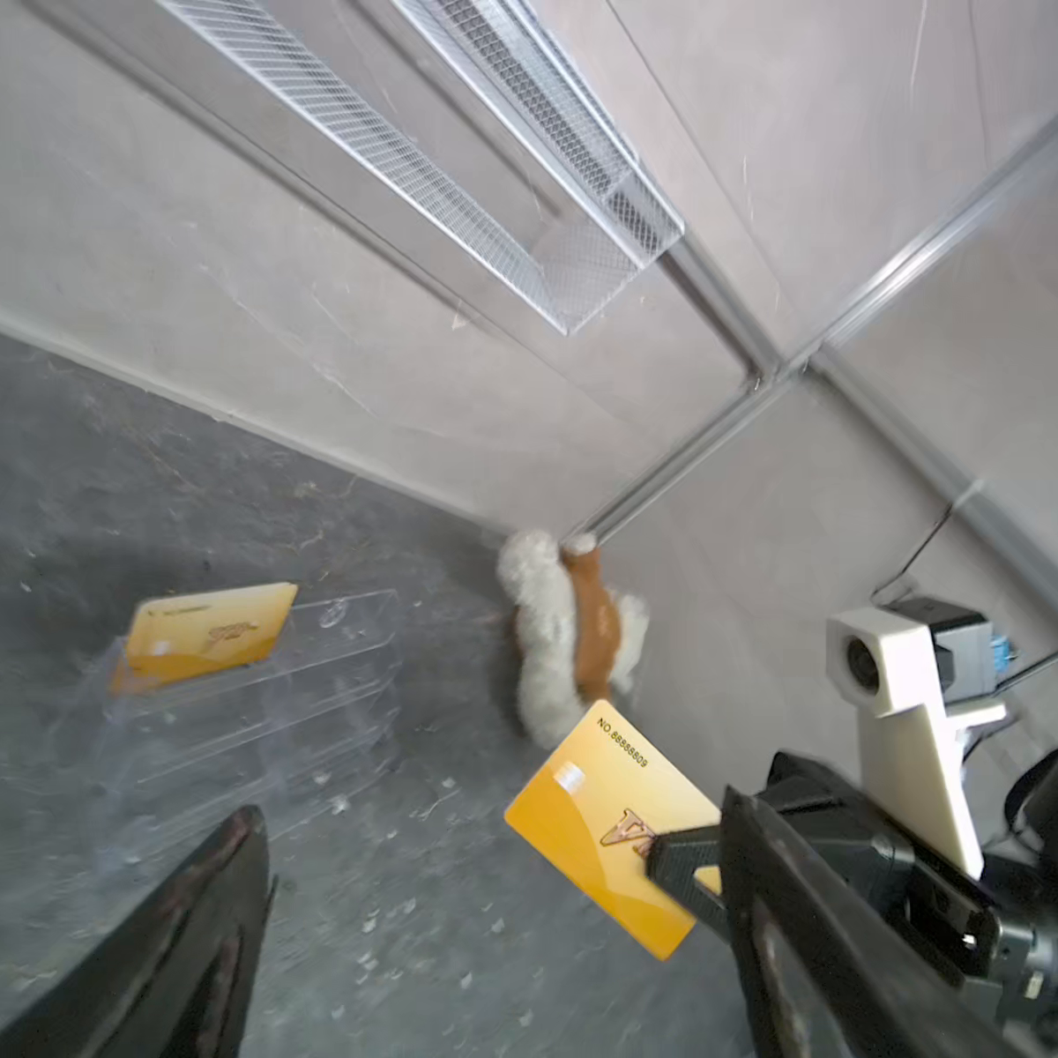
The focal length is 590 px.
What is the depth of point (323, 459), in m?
0.657
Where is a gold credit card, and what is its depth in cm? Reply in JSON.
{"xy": [609, 795], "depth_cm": 21.9}
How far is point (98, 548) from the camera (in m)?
0.412
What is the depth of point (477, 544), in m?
0.779
